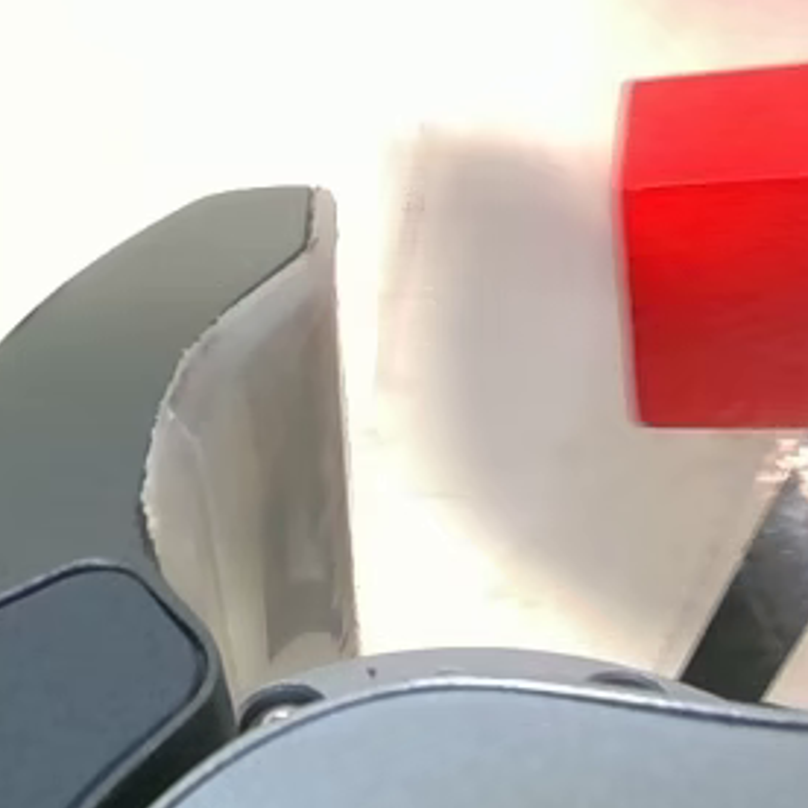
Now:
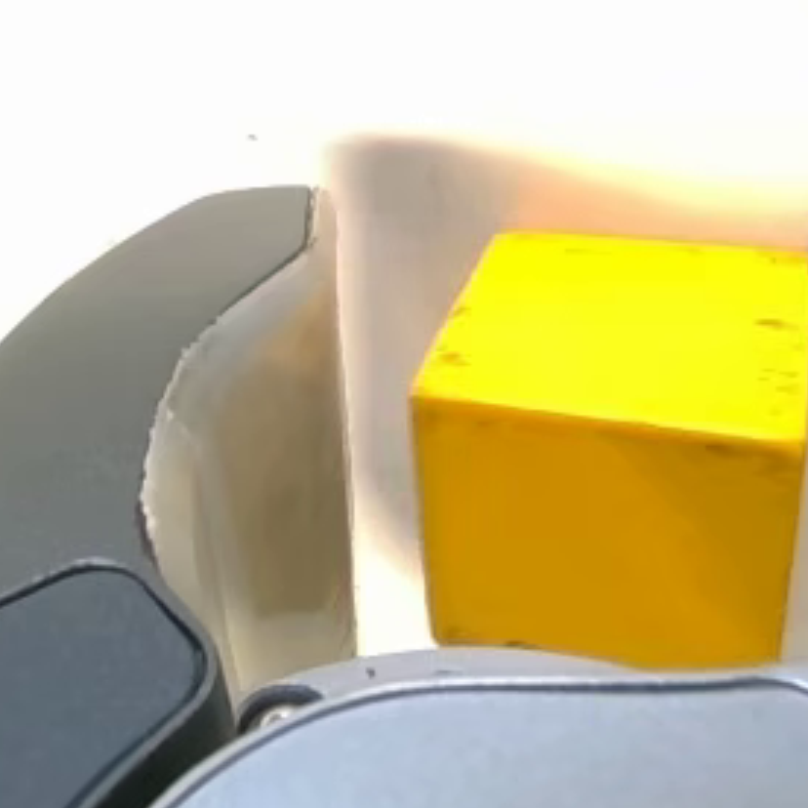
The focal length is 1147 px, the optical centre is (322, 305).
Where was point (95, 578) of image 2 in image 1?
on the gripper
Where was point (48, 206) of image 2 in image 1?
out of view
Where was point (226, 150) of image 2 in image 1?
out of view
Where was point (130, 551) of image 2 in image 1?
on the gripper
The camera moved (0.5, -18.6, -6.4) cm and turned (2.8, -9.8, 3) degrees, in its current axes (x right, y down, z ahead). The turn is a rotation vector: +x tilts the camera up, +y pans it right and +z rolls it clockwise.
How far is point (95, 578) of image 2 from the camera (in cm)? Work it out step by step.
Same point in image 1: it moves with the camera, so can't triangulate
Depth by eye ≈ 7.4 cm
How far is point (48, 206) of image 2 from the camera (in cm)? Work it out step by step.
Same point in image 1: out of view, so can't triangulate
Depth by eye ≈ 18.6 cm
